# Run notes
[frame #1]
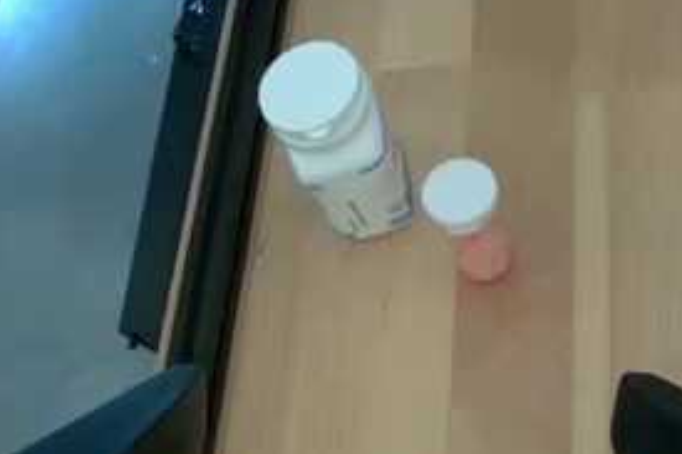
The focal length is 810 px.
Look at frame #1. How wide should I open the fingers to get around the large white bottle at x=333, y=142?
About 38 mm across.
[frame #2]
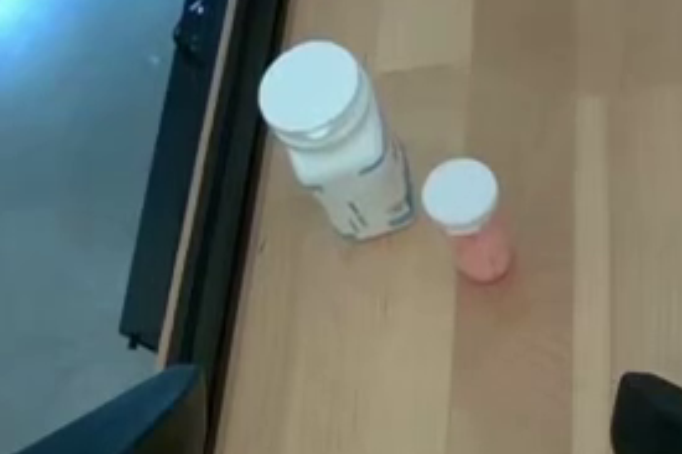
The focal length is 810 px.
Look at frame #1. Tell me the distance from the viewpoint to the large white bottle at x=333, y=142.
293 mm from the camera.
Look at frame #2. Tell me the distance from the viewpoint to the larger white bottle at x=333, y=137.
About 290 mm from the camera.
